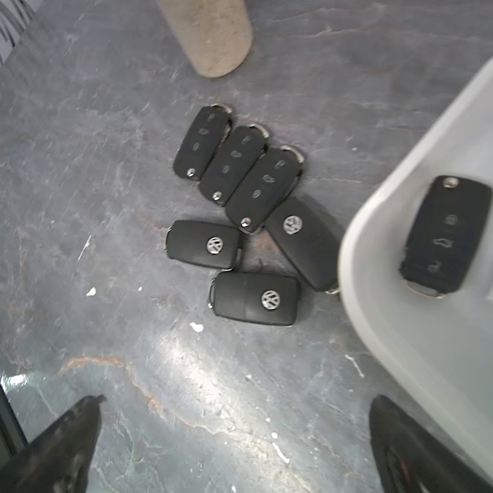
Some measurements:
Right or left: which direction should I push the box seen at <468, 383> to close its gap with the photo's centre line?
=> left
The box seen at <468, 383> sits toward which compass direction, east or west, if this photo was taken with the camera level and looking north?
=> east
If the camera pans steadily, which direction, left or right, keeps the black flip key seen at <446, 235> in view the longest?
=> right
